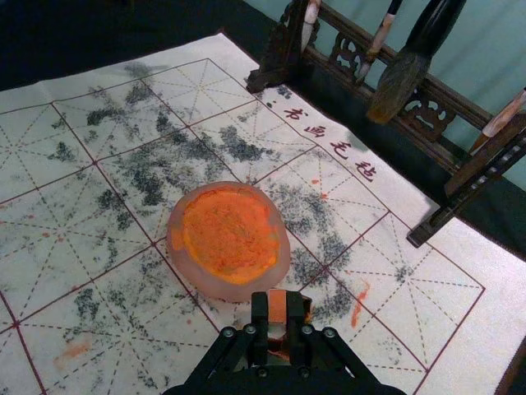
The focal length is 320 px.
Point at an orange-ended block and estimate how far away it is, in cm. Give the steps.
Position in the image: (276, 295)
Edges: (277, 290), (277, 322)
Span in the image = 322 - 290 = 32 px
Actual span ≈ 1.5 cm
Distance from the camera = focal length · actual span / span in the image = 320 · 1.5 / 32 = 15.0 cm
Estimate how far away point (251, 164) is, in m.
0.321
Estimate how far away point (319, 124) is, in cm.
37.5
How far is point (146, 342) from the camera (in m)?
0.212
